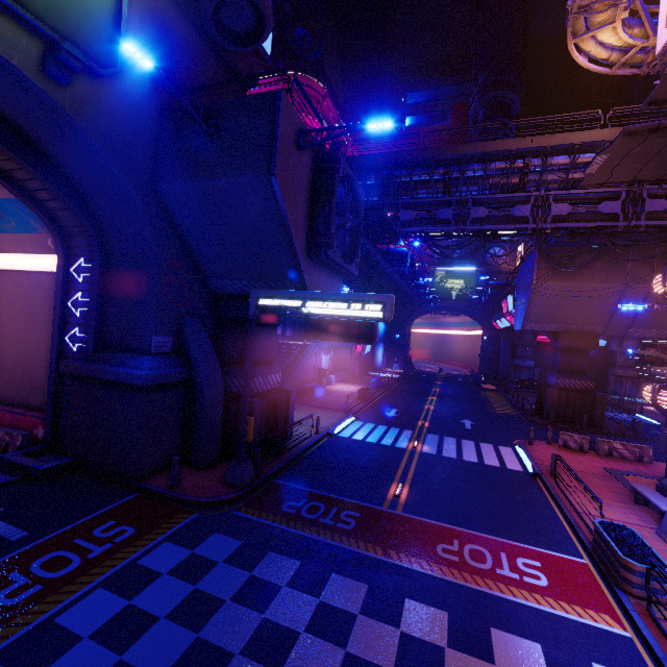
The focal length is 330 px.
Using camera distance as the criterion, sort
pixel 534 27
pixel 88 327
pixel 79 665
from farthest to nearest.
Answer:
pixel 534 27 > pixel 88 327 > pixel 79 665

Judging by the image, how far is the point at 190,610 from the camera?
7.06 metres

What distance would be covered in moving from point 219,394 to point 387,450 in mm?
9326

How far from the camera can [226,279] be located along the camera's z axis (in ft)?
47.4

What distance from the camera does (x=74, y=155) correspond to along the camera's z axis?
35.4ft

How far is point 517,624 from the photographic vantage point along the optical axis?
7.36 metres

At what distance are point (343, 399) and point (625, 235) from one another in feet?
75.6

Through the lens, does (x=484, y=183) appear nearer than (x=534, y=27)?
Yes

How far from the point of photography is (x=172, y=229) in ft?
42.9

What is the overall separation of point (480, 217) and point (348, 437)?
58.1ft

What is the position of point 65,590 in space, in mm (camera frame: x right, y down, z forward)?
(-5875, 5624, 7301)

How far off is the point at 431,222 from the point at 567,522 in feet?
66.3

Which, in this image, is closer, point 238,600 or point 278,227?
point 238,600

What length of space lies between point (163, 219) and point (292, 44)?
40.6 m

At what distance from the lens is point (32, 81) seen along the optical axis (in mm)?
8586

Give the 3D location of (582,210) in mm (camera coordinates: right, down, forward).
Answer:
(16164, -8031, 21688)

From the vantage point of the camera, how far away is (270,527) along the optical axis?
1016 centimetres

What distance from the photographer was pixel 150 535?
9.37 meters

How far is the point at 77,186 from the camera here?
11914 millimetres

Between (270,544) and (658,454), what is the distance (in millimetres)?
25170

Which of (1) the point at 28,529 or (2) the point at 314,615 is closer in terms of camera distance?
(2) the point at 314,615

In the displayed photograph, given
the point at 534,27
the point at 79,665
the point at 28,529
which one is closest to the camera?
the point at 79,665

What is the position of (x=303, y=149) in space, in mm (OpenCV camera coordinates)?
(-1036, -6416, 11633)
